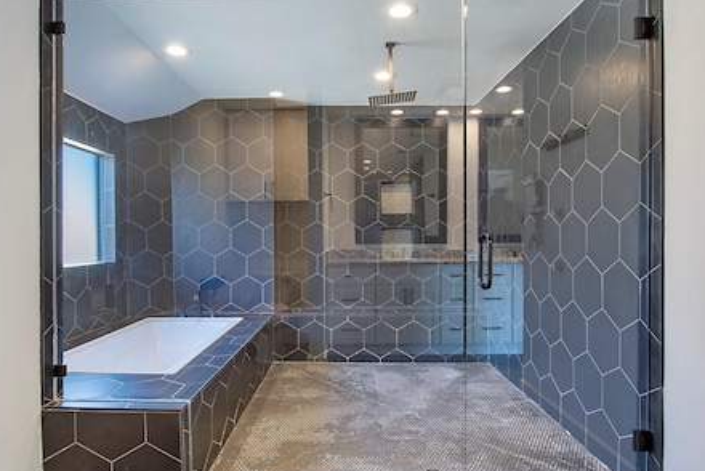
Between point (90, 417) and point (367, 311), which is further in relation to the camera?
point (367, 311)

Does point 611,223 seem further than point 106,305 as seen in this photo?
No

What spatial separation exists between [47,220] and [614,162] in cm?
222

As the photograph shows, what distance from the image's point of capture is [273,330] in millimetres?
3081

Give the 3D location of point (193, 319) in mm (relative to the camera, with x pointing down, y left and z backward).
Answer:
(609, 1157, -3041)

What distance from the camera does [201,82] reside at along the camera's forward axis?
2.95 metres

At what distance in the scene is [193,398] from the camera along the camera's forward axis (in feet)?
5.16

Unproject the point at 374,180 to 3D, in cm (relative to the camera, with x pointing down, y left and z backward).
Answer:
(-43, -16, -335)

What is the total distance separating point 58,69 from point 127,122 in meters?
1.41

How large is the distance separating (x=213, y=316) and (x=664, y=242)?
277 cm

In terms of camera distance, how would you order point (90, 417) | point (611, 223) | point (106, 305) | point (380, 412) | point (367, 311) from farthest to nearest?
point (367, 311), point (106, 305), point (380, 412), point (611, 223), point (90, 417)

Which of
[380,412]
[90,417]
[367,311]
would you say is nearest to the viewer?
[90,417]

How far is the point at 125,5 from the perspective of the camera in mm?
1914

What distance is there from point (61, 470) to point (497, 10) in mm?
2587

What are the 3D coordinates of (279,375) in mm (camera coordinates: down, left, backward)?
(955, 502, -2883)

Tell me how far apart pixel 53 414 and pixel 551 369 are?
2272 mm

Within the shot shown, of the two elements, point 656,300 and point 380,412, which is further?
point 380,412

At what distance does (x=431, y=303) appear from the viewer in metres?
3.22

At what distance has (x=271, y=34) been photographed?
227 centimetres

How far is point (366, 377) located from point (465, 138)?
5.59 ft

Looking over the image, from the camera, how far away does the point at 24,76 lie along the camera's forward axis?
1.43 meters

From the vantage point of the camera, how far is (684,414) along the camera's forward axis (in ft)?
4.64

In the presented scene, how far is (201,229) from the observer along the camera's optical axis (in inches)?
129
